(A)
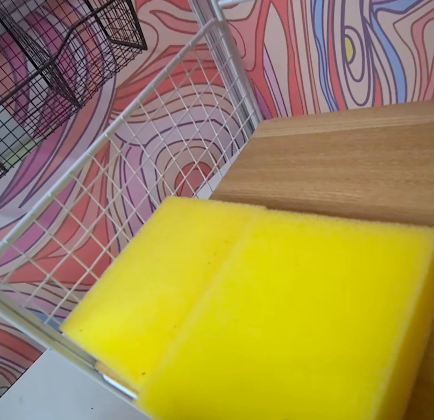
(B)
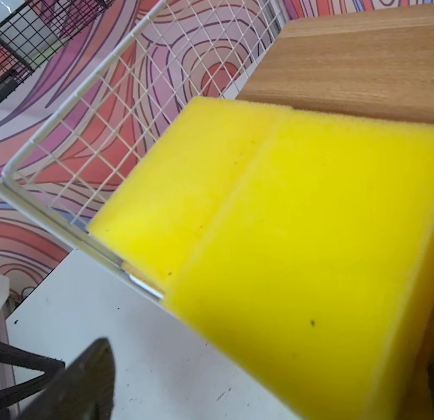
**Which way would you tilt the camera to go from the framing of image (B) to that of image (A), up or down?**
up

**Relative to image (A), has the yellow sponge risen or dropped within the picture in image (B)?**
risen

